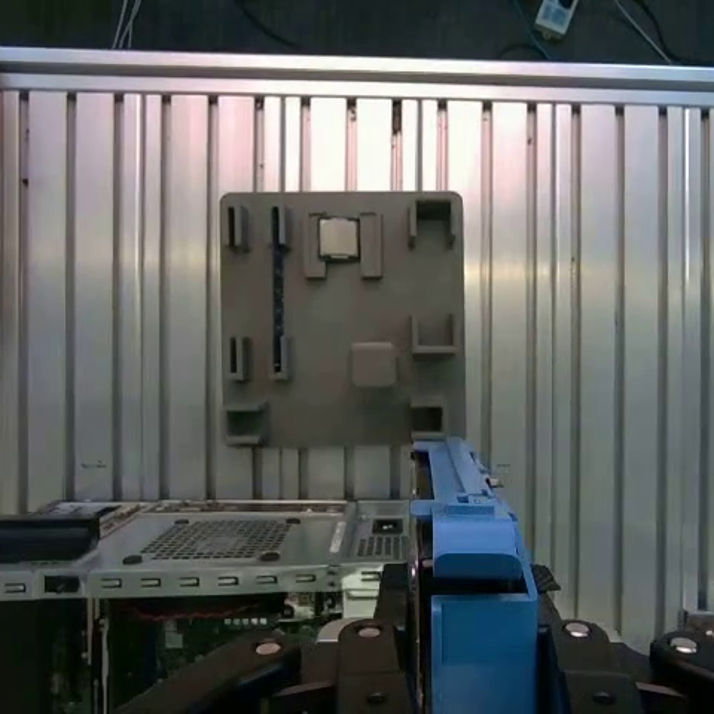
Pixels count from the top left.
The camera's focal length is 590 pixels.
Estimate how far from the lens the disk is. Answer in centimeters. Roughly is fine.
Answer: 12 centimetres
I need the width of the small square chip. Answer in centimeters. Roughly is fine.
Answer: 3 centimetres
how far is it the disk at column 469, row 565 to the small square chip at column 341, row 235
Answer in centimeters. Roughly is fine.
Answer: 41 centimetres
